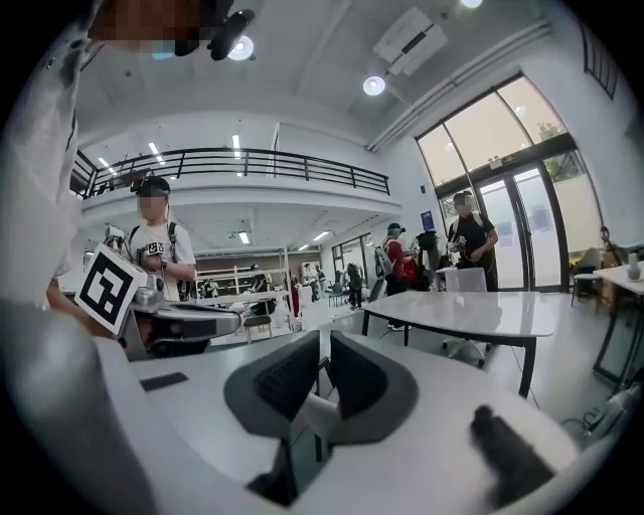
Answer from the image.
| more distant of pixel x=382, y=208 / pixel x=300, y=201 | Pixel x=382, y=208. |
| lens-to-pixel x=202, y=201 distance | 2.3 m. |
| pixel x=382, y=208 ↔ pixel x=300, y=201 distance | 2.3 m. |
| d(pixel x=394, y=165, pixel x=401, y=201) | 1.3 m. |
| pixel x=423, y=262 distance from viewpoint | 3.4 m. |
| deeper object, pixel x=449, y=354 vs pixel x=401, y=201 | Pixel x=401, y=201. |
